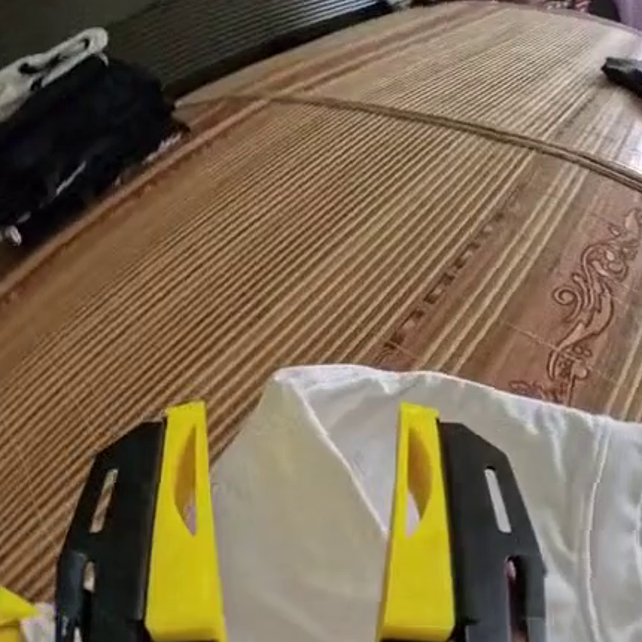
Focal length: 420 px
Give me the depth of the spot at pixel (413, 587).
6.1 centimetres.
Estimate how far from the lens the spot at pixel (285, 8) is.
126.0 centimetres.
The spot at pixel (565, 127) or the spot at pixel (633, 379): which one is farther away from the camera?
The spot at pixel (565, 127).
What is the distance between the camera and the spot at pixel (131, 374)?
38.0 centimetres.
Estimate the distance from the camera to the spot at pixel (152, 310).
43.4 centimetres.
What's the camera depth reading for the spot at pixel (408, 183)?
49.0 centimetres.
